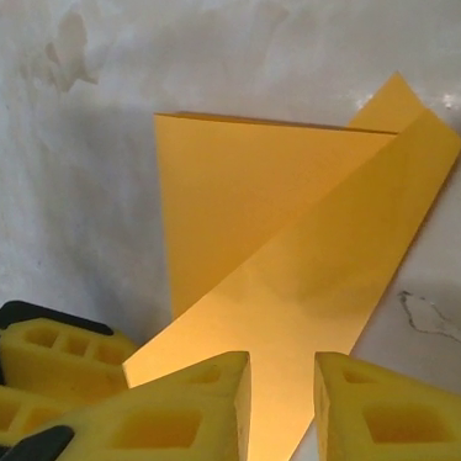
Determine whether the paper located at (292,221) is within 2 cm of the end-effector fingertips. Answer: No.
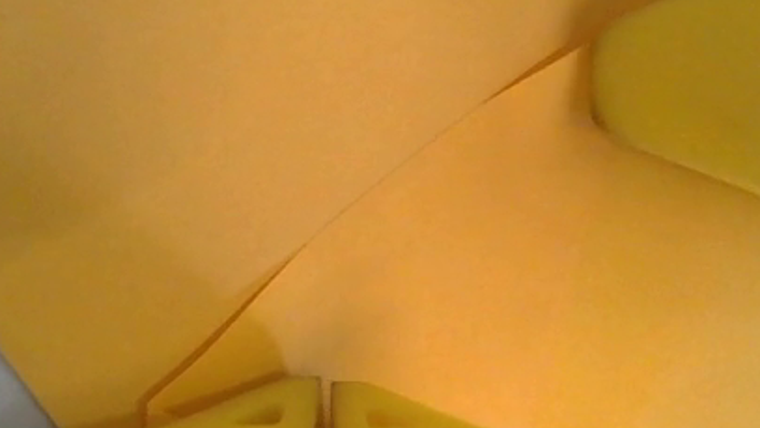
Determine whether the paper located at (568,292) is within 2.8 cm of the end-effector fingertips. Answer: No.
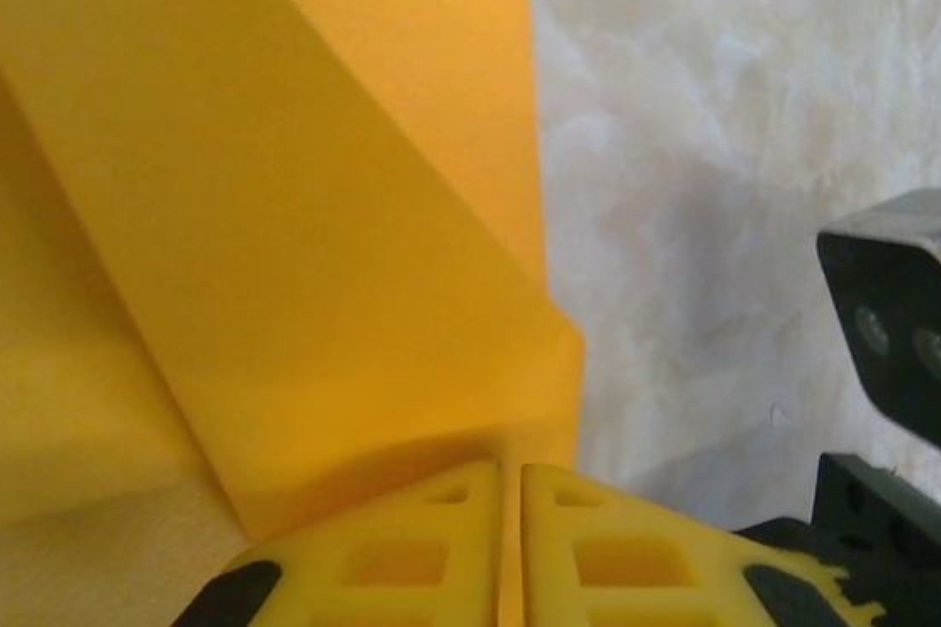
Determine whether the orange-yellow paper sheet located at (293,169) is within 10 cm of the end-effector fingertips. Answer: Yes.
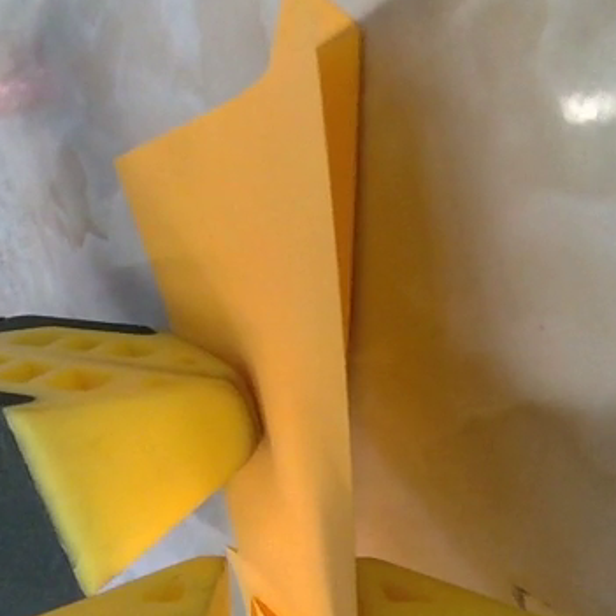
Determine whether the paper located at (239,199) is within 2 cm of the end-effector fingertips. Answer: No.
